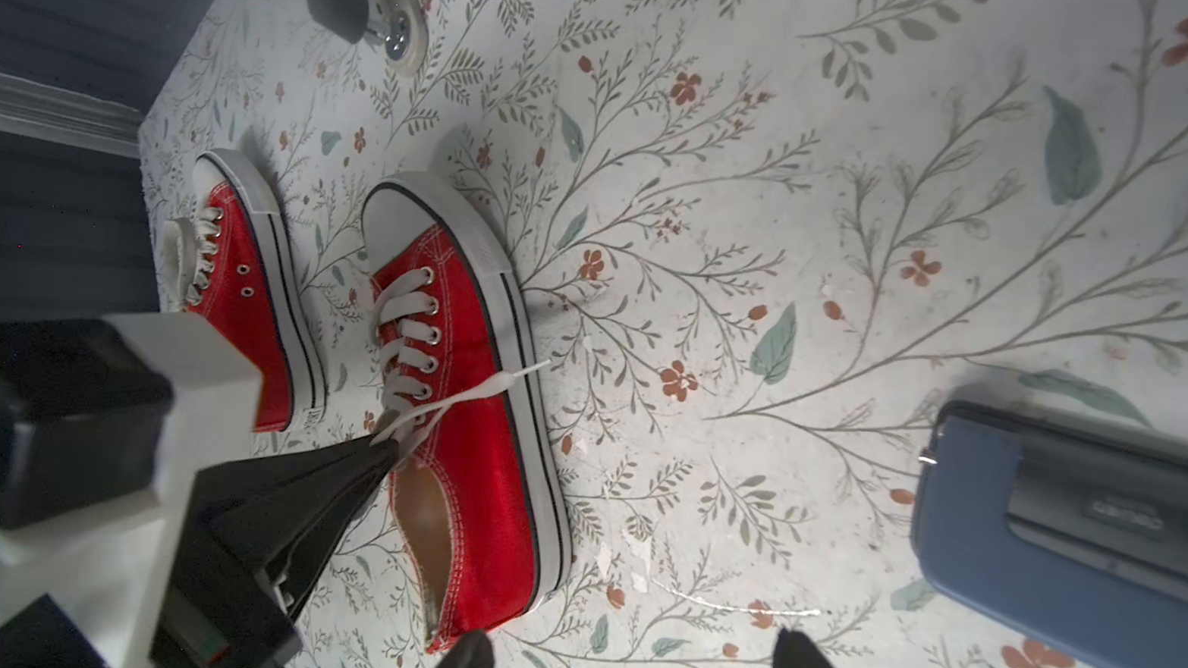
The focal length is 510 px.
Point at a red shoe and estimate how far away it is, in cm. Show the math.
Pixel: (476, 487)
Endpoints: (421, 174), (495, 626)
Size in pixels = √((495 − 421)² + (626 − 174)²) = 458 px
Real size ≈ 23.4 cm
Depth = focal length × real size / size in pixels = 510 × 23.4 / 458 = 26.1 cm
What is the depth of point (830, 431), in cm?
20.7
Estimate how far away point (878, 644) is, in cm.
20.1
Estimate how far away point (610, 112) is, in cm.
25.9
